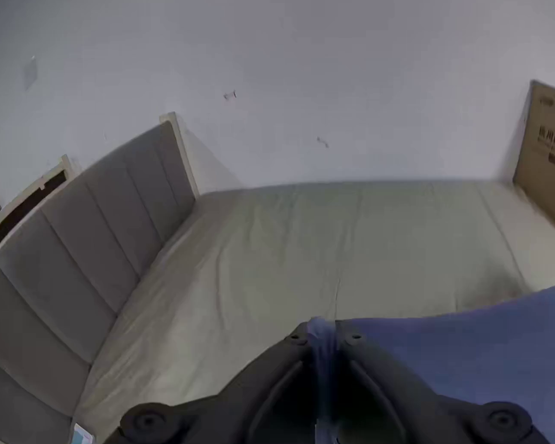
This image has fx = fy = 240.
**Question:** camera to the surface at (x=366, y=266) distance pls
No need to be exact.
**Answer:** Approx. 56 cm

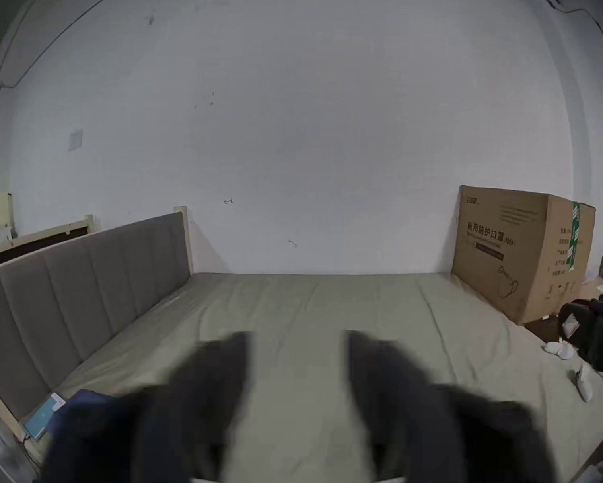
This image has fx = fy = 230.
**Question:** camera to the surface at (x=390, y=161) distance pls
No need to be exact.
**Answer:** Approx. 102 cm

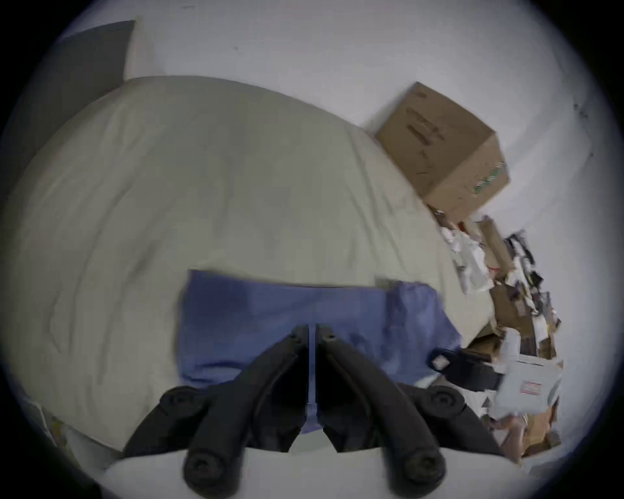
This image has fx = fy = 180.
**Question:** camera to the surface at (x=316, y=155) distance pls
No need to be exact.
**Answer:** Approx. 42 cm

